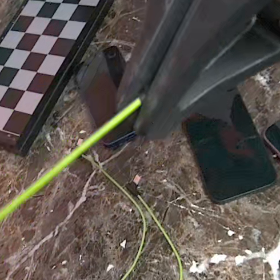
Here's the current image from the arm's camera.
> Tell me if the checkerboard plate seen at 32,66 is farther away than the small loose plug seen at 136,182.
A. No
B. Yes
B
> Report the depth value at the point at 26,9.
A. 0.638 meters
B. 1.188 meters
A
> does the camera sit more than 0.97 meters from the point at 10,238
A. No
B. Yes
A
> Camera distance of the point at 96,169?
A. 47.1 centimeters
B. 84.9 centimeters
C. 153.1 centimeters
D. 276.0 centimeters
A
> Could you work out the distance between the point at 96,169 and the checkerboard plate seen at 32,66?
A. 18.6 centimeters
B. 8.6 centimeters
A
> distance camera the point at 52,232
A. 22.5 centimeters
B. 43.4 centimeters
B
